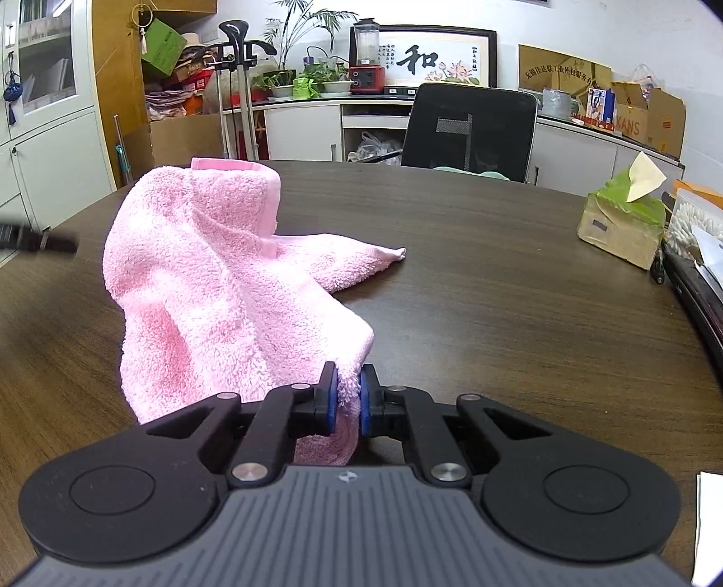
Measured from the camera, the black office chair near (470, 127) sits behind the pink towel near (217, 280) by 31 in.
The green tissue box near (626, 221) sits 10 in from the camera.
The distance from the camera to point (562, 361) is 7 in.
